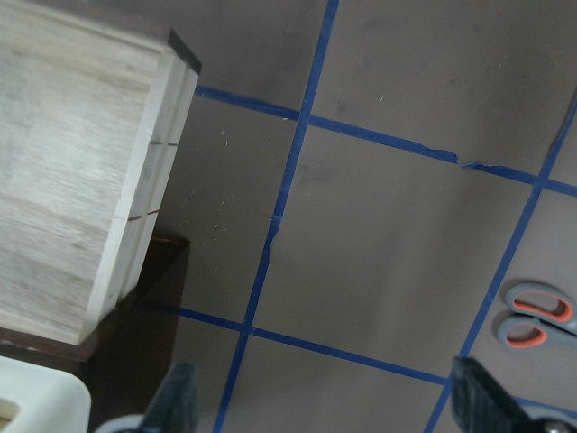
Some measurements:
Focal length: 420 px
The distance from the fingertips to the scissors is 392 millimetres.
